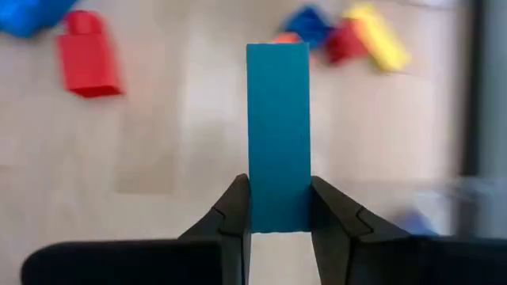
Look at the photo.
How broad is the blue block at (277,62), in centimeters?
2.2 cm

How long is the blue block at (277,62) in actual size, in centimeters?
6.8 cm

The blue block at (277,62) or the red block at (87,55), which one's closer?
The blue block

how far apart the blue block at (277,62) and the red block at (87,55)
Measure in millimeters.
156 mm

